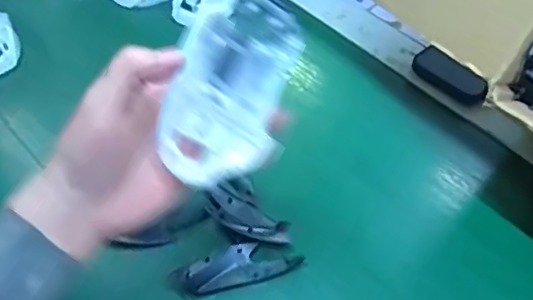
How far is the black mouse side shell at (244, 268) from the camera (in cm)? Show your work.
Opposite edges: (175, 287), (303, 256)
Actual span ~ 10.3 cm
Span in pixels = sqrt((303 - 175)**2 + (287 - 256)**2) = 132 px
Focal length ~ 530 px
Depth = focal length * actual span / span in pixels = 530 * 10.3 / 132 = 41.4 cm
